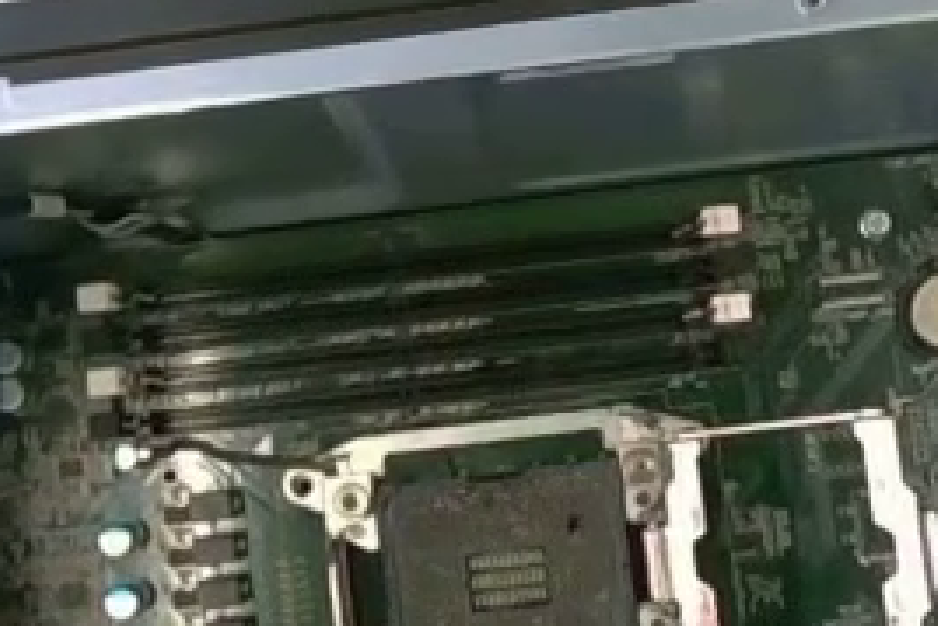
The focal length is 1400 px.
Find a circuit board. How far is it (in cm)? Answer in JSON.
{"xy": [19, 505], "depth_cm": 33.8}
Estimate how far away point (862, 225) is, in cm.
33.9
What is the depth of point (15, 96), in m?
0.194
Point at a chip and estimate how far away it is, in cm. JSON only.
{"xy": [509, 575], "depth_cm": 33.0}
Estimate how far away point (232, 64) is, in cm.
19.4
